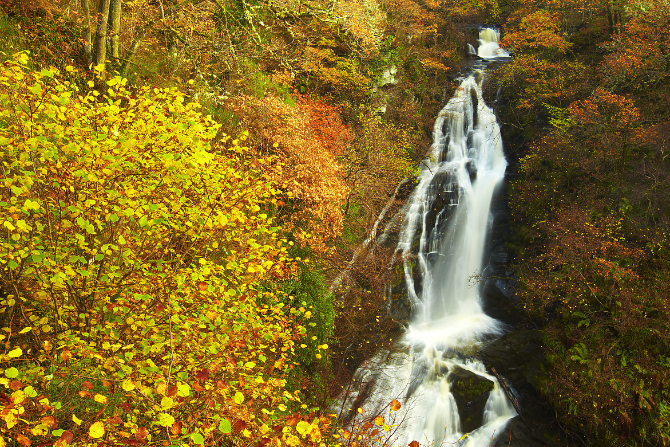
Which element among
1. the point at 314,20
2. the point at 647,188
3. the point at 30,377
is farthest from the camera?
the point at 314,20

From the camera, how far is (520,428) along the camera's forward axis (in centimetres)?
928

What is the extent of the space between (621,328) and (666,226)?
345cm

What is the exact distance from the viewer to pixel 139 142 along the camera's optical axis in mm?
3833

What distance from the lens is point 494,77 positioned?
19.0m

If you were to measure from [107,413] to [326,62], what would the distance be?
50.9 ft

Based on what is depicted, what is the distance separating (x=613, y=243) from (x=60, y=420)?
12.7 m

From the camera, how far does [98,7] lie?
8.19m

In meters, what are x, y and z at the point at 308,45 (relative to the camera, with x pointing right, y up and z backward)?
(-1.11, 7.26, -14.68)

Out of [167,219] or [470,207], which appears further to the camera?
[470,207]

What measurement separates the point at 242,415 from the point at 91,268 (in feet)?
7.16

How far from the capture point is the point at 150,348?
3222mm

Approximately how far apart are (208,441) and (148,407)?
0.95 metres

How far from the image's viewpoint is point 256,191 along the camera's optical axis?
5088mm

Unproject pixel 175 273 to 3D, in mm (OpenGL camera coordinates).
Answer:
(-1791, -555, -4011)

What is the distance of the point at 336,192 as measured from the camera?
9.68 metres

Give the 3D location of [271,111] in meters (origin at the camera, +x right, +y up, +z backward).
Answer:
(-1.74, 3.05, -9.79)

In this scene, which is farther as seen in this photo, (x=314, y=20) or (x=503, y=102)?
(x=503, y=102)

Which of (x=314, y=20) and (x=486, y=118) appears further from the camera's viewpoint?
(x=486, y=118)

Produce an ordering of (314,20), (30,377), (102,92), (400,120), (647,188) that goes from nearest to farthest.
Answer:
(30,377) → (102,92) → (647,188) → (314,20) → (400,120)

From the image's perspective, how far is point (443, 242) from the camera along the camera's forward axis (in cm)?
1420

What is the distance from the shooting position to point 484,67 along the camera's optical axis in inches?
826

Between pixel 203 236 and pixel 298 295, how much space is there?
5202 mm
